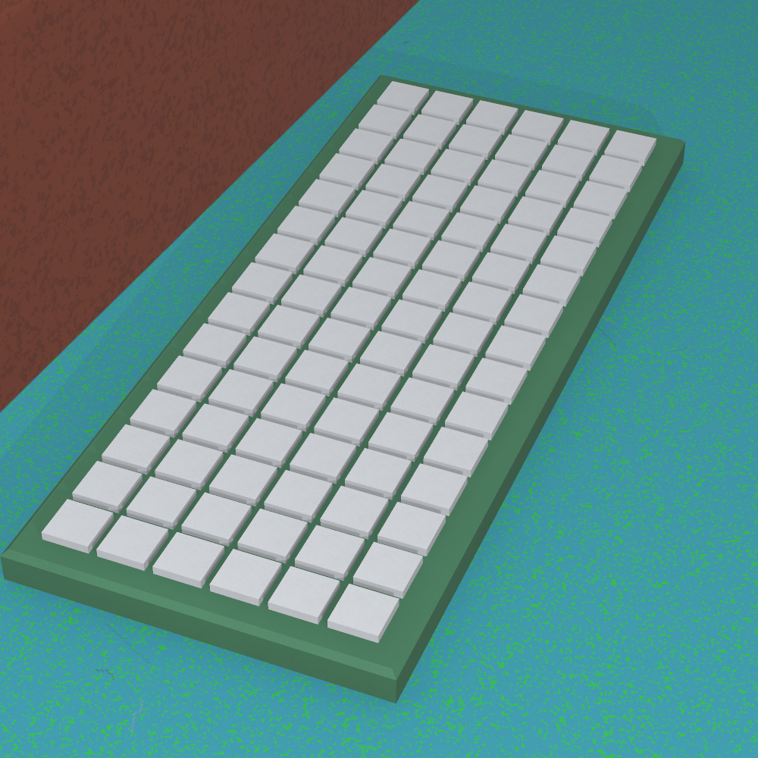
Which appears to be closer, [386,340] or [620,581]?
[620,581]

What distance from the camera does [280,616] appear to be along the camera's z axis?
57.8cm

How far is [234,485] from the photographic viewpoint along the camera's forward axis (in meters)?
0.617

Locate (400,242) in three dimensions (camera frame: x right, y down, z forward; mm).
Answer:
(8, -50, 715)

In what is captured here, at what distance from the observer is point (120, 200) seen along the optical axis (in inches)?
49.61

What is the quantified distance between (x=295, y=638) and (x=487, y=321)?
0.523 feet

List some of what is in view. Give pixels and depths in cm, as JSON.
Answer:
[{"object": "keyboard", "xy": [356, 387], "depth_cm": 65.3}]

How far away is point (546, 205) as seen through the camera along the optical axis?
28.85 inches

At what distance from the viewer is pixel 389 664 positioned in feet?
1.849

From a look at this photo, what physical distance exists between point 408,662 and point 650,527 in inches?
4.03

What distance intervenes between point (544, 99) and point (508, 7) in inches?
3.07

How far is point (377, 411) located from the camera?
644 mm

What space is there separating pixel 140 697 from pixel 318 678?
0.052 m

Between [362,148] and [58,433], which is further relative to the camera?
[362,148]

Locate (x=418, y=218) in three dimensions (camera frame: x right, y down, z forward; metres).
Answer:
(0.014, -0.059, 0.726)

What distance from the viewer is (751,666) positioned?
1.908 ft

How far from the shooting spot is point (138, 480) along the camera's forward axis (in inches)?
24.39
